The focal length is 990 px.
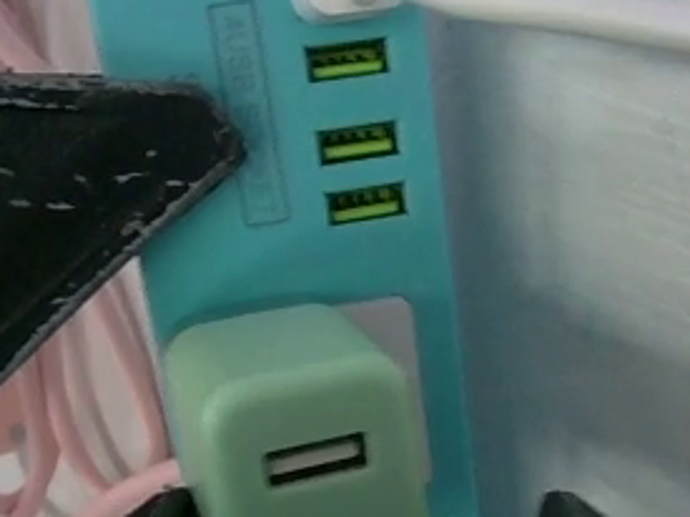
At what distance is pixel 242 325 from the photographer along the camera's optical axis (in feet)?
0.469

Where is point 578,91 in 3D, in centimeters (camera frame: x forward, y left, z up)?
(16.4, -3.8, 2.7)

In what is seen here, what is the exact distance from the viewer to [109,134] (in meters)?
0.142

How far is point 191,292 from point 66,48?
0.162 metres

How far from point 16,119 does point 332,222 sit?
47 mm

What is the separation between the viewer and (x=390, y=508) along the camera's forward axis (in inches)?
4.80

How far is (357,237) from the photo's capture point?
155mm

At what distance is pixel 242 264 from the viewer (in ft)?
0.500

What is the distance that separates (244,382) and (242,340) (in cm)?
1.8

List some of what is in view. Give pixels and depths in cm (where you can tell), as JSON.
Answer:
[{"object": "teal power strip", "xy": [307, 232], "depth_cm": 15.4}, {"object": "green USB plug adapter", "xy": [294, 483], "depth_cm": 11.9}, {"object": "white cable", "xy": [683, 18]}]

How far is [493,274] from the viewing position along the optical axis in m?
0.182

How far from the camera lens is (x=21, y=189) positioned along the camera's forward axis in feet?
0.458

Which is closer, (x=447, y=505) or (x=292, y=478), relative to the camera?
(x=292, y=478)

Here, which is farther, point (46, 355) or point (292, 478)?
point (46, 355)

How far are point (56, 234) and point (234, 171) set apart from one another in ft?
0.091

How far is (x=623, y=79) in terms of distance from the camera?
15.6 centimetres

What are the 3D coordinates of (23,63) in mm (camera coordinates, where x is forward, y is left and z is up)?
(269, 84, 50)

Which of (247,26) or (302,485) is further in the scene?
(247,26)
